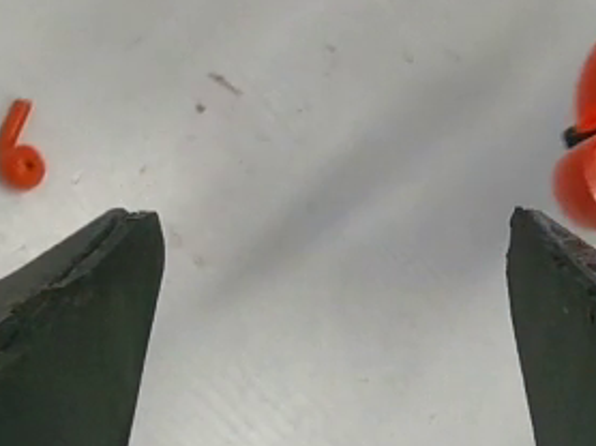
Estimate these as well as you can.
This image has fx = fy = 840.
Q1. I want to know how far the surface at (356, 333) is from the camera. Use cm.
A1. about 35.4 cm

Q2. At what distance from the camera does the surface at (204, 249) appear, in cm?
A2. about 32.7 cm

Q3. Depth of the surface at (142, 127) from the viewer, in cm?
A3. about 32.2 cm

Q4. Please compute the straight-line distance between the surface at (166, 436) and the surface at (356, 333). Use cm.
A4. about 8.9 cm

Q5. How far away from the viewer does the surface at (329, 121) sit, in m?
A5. about 0.365 m

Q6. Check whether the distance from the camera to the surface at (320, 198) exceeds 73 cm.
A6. no

